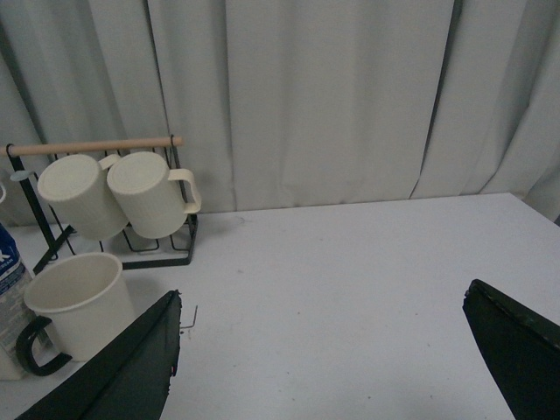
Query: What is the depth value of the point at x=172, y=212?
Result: Somewhere near 47.2 cm.
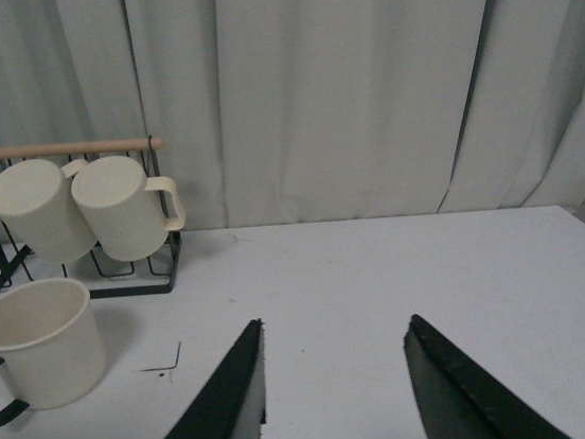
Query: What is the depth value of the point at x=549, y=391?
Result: Somewhere near 38.9 cm.
